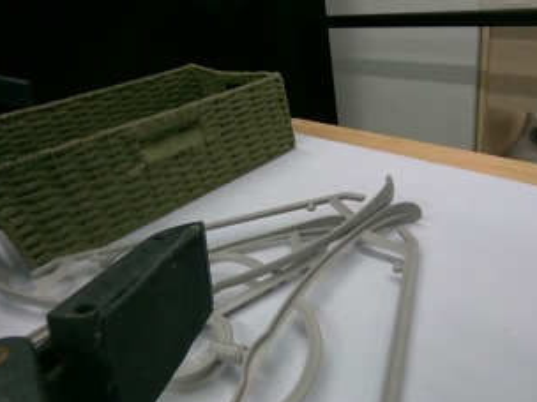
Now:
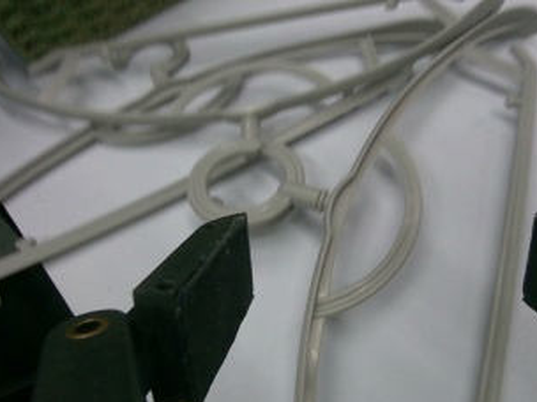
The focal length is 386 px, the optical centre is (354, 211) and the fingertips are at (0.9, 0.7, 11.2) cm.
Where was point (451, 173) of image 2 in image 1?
[351, 325]
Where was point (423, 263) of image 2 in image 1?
[325, 401]
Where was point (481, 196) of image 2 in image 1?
[373, 341]
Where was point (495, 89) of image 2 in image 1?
[389, 260]
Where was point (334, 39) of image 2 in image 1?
[270, 235]
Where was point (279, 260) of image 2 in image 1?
out of view
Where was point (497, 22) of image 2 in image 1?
[388, 212]
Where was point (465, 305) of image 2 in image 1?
out of view
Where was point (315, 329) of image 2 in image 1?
out of view
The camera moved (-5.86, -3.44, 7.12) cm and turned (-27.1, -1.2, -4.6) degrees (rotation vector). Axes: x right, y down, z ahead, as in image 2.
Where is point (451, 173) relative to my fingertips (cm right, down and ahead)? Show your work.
In image 1: (351, 325)
Lens distortion: small
With the camera's turn undone = (351, 325) rotated by (27.1, 1.2, 4.6) degrees = (358, 138)
Disparity in x = 358 - 451 = -93 px
Pixels from centre = 358 - 354 = 4 px
Depth = (focal length × move right - pixels from centre × move ahead) / disparity = (386 × (-5.86) - 4 × 7.12) / (-93) = (-2261.96 - 28.48) / (-93) = -2290.44 / (-93) = 24.6 cm
Right of the camera = (x - centre x) × depth / focal length = (451 - 354) × 24.6 / 386 = 6.2 cm
Down from the camera = (y - centre y) × depth / focal length = (173 - 211) × 24.6 / 386 = -2.4 cm
Offset = (right, down, depth) - fingertips = (6.2, -2.4, 24.6) - (0.9, 0.7, 11.2) = (5.3, -3.1, 13.4) cm
Between the fingers? no
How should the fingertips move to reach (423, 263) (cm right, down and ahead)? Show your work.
In image 1: (325, 401)
Lens distortion: small
With the camera's turn undone = (325, 401) rotated by (27.1, 1.2, 4.6) degrees = (329, 203)
Disparity in x = 329 - 423 = -94 px
Pixels from centre = 329 - 354 = -25 px
Depth = (focal length × move right - pixels from centre × move ahead) / disparity = (386 × (-5.86) - (-25) × 7.12) / (-94) = (-2261.96 - (-178)) / (-94) = -2083.96 / (-94) = 22.2 cm
Right of the camera = (x - centre x) × depth / focal length = (423 - 354) × 22.2 / 386 = 4.0 cm
Down from the camera = (y - centre y) × depth / focal length = (263 - 211) × 22.2 / 386 = 3.0 cm
Offset = (right, down, depth) - fingertips = (4.0, 3.0, 22.2) - (0.9, 0.7, 11.2) = (3.1, 2.3, 11.0) cm
Between the fingers? no
